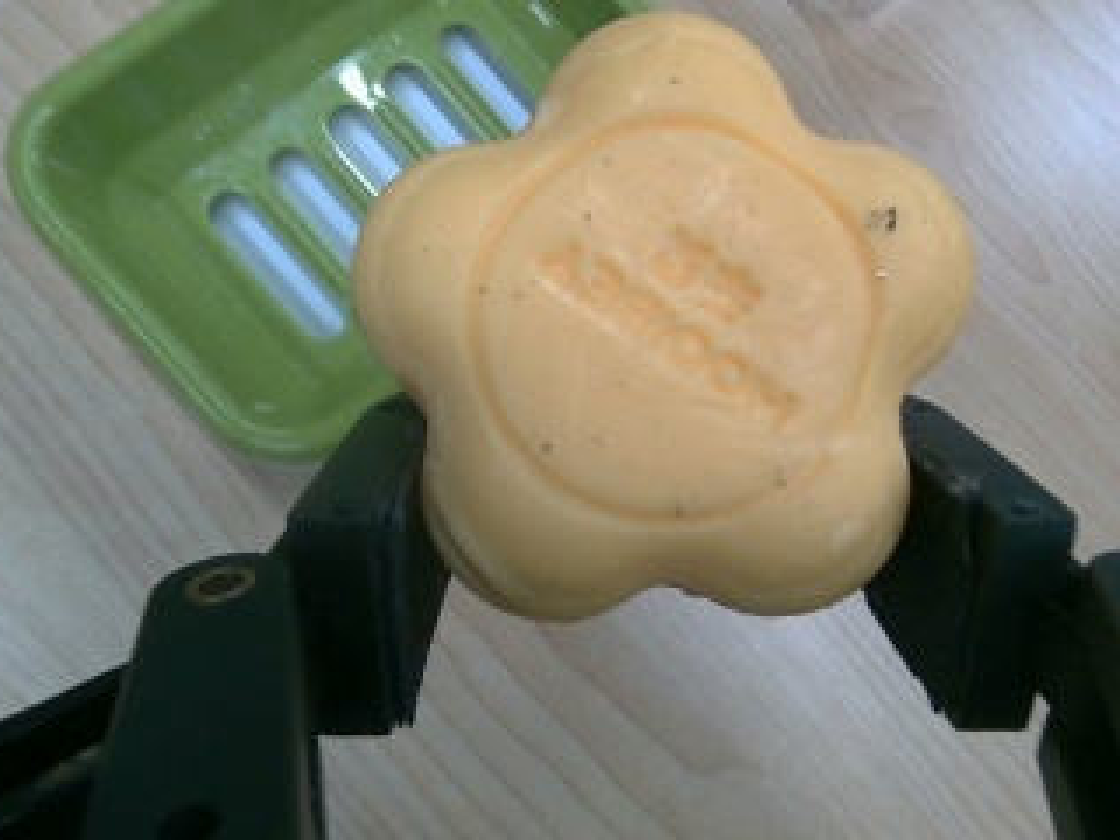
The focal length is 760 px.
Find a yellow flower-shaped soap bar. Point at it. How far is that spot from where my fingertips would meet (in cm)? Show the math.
Where the fingertips would meet: at (664, 463), depth ≈ 11.2 cm
Yellow flower-shaped soap bar: at (663, 278), depth ≈ 6.7 cm
Ahead = object depth - fingertip depth = 6.7 - 11.2 = -4.5 cm
Right of the fingertips ≈ -0.4 cm
Down from the fingertips ≈ -1.9 cm
Straight-line distance = √(ahead² + right² + down²) = √((-4.5)² + (-0.4)² + (-1.9)²) = 4.9 cm
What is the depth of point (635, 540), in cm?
6.9
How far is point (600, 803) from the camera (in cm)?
17.3
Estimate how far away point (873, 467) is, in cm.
7.2
